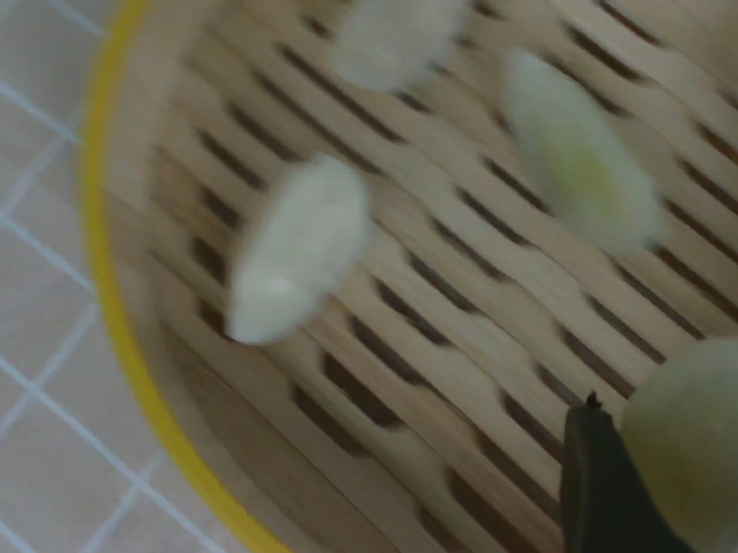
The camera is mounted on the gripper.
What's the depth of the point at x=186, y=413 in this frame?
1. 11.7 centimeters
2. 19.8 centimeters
2
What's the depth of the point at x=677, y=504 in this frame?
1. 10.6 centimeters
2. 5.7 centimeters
1
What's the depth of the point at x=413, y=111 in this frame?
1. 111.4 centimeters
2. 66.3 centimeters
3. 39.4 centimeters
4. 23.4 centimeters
4
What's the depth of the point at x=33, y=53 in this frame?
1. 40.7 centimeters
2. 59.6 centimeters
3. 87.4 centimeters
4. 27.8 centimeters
4
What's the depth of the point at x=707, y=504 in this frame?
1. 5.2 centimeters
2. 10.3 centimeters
2
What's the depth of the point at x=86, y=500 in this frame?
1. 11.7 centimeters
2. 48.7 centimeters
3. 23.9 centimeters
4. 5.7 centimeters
3
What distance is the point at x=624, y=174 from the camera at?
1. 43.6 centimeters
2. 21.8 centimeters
2
